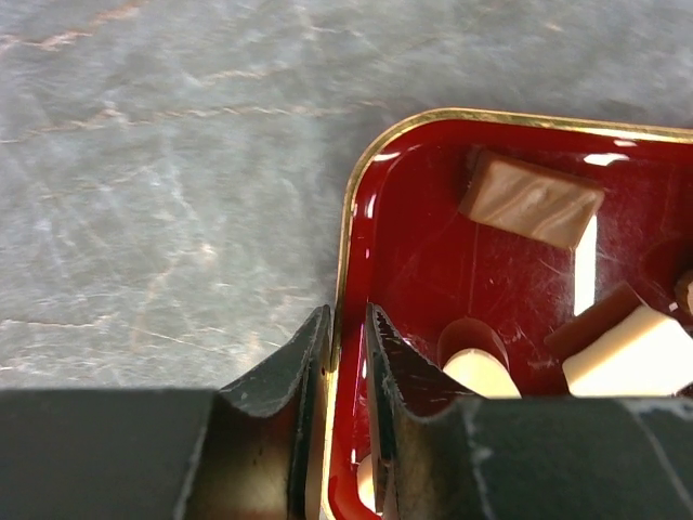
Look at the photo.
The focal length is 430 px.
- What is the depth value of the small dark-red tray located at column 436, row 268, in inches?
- It's 5.6 in away.
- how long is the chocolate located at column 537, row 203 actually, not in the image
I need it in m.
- I make the chocolate located at column 537, row 203 about 0.035 m.
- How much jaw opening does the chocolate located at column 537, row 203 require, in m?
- About 0.020 m.
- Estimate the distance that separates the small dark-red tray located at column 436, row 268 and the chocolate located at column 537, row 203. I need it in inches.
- About 1.5 in apart.
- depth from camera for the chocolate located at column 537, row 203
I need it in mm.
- I'd estimate 119 mm.
